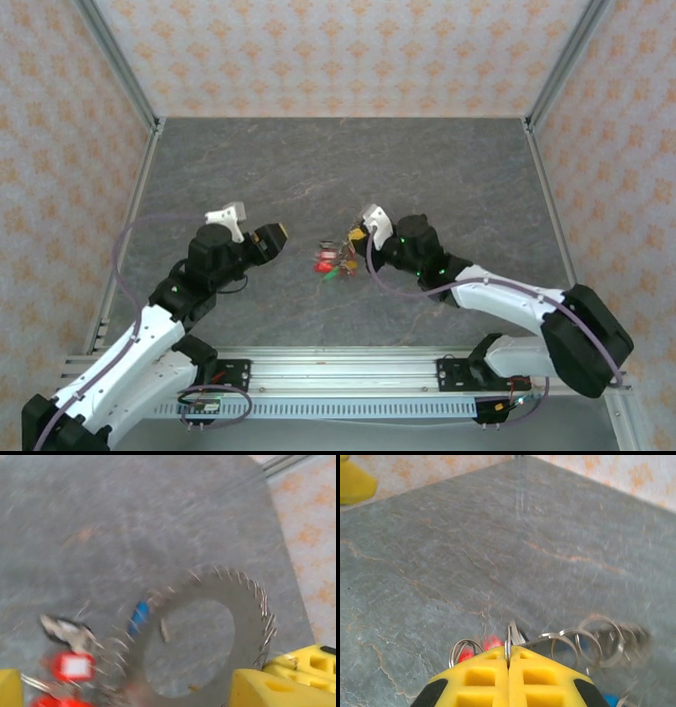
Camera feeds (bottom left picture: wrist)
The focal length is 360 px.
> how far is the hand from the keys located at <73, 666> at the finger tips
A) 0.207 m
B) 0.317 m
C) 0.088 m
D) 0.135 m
A
